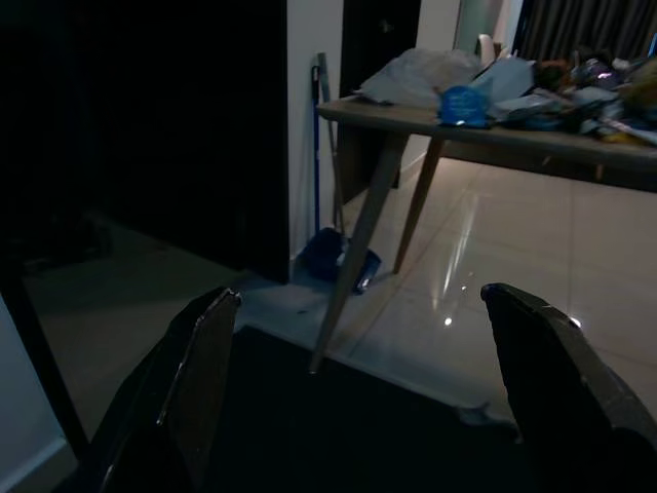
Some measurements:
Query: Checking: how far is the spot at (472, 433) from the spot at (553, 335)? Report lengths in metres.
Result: 1.023 m
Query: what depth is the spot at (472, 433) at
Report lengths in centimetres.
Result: 96.7 cm
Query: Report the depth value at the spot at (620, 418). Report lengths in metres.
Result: 0.064 m
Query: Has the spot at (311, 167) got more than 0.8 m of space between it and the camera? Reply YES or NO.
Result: YES
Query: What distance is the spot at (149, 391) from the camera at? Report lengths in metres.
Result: 0.069 m
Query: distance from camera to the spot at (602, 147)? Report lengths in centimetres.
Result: 63.6 cm
